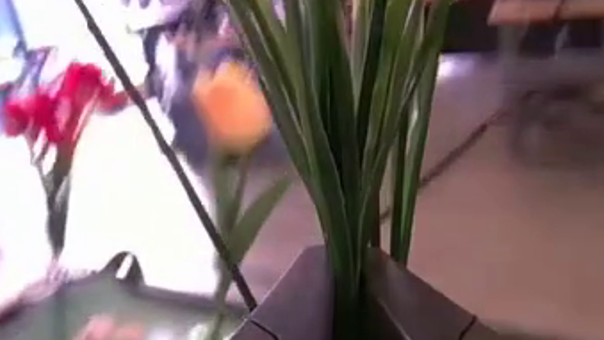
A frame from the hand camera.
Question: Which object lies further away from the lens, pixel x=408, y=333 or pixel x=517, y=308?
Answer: Pixel x=517, y=308.

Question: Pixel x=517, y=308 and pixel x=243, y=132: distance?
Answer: 1.92 m.

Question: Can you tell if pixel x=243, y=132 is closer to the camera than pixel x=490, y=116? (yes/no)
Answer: Yes.

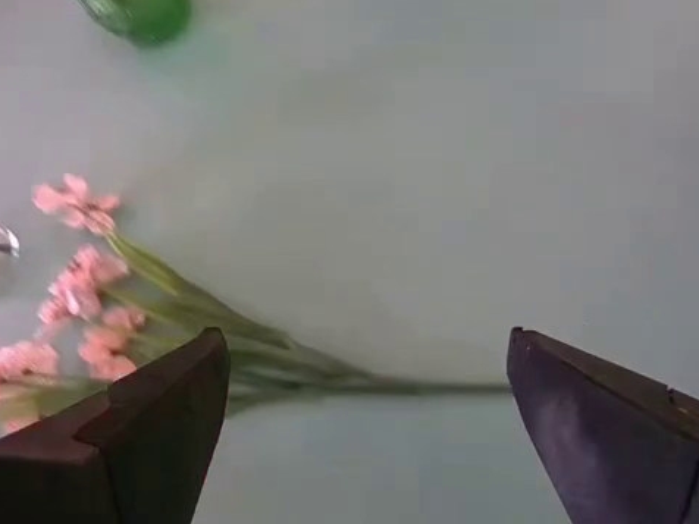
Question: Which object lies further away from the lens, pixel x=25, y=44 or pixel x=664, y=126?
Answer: Pixel x=25, y=44.

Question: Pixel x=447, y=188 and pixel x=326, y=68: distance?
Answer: 0.11 m.

